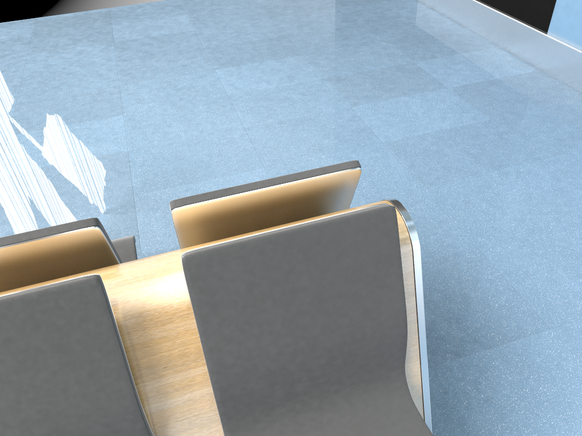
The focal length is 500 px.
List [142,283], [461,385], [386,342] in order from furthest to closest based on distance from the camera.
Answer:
[461,385] → [386,342] → [142,283]

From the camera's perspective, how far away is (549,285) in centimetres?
211

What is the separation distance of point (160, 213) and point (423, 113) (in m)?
1.80

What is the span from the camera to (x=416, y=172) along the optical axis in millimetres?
2783

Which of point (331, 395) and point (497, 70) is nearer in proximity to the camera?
point (331, 395)

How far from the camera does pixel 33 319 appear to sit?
39.2 inches

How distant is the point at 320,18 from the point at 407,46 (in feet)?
3.43

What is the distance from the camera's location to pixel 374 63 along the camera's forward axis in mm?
3939

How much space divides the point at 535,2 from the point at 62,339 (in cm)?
441

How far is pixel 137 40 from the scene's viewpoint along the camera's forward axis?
15.0ft

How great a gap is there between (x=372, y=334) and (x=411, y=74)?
295 cm

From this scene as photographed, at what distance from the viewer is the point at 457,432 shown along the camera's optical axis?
1.64 meters

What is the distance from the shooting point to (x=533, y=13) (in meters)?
4.15

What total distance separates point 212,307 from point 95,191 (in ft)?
5.56

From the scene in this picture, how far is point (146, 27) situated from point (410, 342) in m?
4.43

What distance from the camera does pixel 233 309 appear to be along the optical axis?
3.62 ft

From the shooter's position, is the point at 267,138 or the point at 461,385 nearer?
the point at 461,385

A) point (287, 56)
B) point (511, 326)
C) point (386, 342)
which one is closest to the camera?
point (386, 342)

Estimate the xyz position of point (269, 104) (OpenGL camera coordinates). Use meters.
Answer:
(-0.15, 0.78, -3.48)

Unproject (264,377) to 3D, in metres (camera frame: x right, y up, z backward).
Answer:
(-0.06, -0.37, -1.18)

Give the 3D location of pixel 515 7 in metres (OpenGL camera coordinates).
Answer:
(1.93, 1.81, -4.33)

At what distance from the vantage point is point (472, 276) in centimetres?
217

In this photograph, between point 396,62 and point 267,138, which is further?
point 396,62
